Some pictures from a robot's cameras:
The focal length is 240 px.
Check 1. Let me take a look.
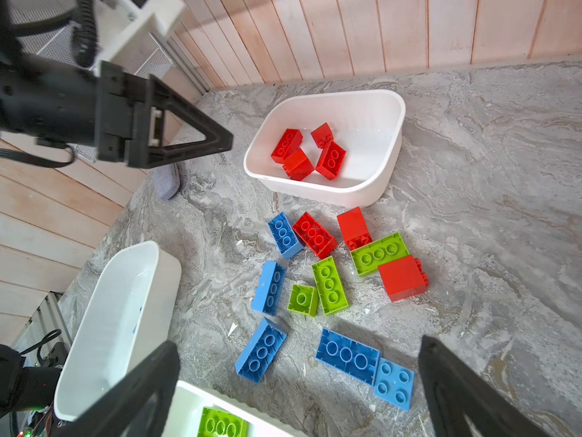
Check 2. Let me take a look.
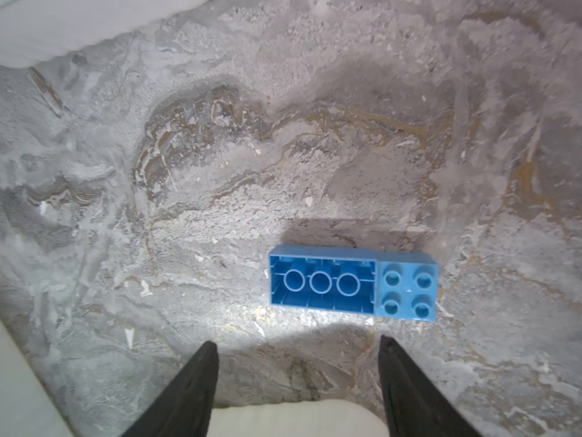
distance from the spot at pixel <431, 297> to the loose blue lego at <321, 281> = 6.1 cm
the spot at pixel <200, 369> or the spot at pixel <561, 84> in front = the spot at pixel <200, 369>
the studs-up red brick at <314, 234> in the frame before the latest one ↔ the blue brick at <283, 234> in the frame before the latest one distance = 5.0 cm
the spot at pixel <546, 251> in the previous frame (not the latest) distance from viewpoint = 23.4 cm
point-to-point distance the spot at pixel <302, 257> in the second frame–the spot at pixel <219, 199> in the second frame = 7.2 cm
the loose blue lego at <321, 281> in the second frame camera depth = 14.9 cm
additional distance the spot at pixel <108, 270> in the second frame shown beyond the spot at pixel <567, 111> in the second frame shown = 9.1 cm
